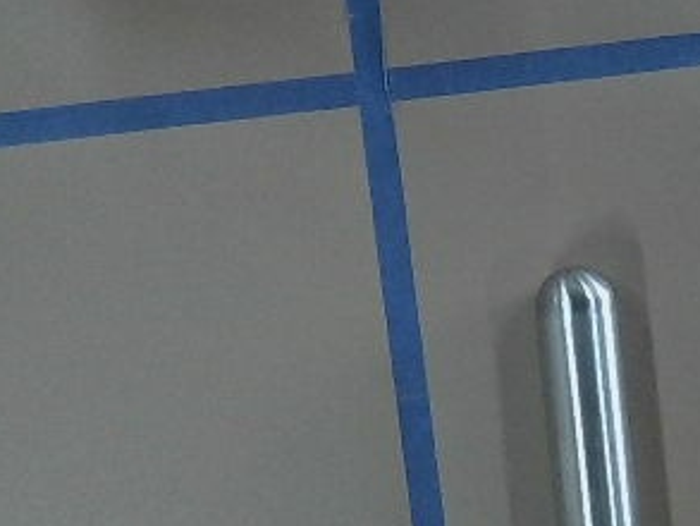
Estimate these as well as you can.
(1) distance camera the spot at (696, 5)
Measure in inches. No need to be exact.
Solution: About 13 inches.
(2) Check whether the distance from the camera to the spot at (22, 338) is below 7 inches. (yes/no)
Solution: no
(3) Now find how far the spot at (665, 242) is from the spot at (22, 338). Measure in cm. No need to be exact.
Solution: Close to 19 centimeters.
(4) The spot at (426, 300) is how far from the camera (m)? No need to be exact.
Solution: Looks like 0.33 meters.
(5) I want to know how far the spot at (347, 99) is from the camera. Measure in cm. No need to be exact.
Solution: Its depth is about 33 centimeters.
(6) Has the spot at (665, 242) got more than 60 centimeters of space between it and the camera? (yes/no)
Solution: no
